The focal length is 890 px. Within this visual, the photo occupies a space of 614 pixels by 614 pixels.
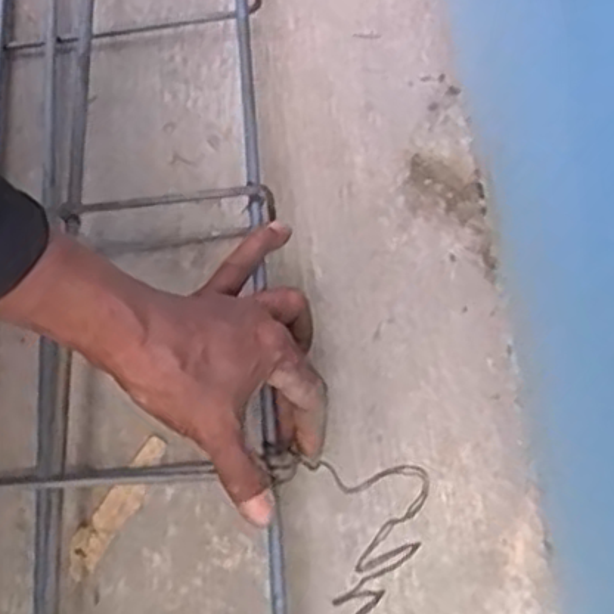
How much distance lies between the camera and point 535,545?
1.805 feet

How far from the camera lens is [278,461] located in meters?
0.503

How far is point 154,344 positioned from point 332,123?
265mm

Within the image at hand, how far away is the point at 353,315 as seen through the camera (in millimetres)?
592

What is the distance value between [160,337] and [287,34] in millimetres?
312

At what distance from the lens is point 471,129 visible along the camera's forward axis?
611 mm

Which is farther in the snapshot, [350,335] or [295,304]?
[350,335]

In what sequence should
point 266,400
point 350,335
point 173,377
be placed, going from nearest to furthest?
point 173,377, point 266,400, point 350,335

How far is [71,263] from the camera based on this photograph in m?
0.413

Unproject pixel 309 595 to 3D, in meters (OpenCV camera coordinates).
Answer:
(0.001, 0.167, 0.546)

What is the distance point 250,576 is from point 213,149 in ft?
0.937

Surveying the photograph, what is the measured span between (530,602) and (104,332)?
0.301m

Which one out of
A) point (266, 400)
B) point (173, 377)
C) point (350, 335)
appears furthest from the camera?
point (350, 335)

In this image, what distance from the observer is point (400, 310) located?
1.937 feet

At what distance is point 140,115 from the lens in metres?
0.642

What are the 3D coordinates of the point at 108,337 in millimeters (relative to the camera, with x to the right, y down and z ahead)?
(-94, 13, 424)

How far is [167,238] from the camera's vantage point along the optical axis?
61.3 cm

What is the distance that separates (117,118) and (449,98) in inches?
9.58

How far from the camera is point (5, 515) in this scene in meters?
0.560

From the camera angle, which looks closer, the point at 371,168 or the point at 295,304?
the point at 295,304

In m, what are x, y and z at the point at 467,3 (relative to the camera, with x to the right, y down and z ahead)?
(0.111, -0.210, 0.594)

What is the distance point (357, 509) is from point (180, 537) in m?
0.109

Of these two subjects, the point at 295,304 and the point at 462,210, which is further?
the point at 462,210
